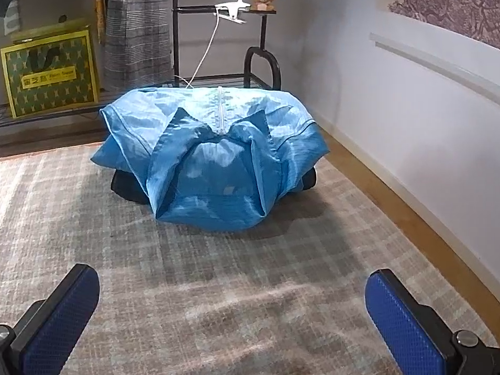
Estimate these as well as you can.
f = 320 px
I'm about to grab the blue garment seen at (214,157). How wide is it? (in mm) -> 317mm.
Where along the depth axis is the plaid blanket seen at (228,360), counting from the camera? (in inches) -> 11.1in.
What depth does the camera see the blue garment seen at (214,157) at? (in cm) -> 43.7cm.
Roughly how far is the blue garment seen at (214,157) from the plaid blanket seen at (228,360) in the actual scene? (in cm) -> 25.9cm.
